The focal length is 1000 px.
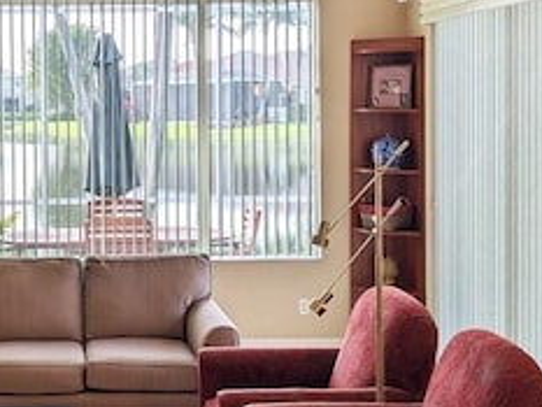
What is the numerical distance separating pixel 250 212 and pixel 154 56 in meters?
1.17

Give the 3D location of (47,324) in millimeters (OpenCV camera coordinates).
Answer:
(-1116, 611, 4939)

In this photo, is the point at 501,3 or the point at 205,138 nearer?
the point at 501,3

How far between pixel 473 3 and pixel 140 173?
2.27 meters

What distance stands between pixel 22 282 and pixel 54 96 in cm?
160

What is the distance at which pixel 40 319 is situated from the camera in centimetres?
494

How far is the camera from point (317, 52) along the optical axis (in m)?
6.40

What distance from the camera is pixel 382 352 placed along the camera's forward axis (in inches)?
138

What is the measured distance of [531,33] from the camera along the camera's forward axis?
15.2 ft

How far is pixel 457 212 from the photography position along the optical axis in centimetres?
559

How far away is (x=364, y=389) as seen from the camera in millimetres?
3663

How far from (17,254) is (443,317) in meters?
2.59

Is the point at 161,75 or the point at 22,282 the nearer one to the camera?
the point at 22,282

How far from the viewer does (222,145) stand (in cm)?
640

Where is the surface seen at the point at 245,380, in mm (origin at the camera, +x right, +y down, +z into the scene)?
(-109, 698, 4037)

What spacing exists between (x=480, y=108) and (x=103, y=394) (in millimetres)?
2346

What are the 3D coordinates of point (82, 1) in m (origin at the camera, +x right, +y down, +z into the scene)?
(-1.17, -1.27, 6.11)

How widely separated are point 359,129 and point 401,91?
396 mm

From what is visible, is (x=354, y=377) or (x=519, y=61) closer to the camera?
(x=354, y=377)

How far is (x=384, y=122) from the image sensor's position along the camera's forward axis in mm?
6322

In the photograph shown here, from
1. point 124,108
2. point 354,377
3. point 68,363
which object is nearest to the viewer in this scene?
point 354,377

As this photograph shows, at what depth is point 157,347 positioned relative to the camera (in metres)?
4.80

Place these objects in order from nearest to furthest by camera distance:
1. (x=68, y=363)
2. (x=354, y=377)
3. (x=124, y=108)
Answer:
1. (x=354, y=377)
2. (x=68, y=363)
3. (x=124, y=108)
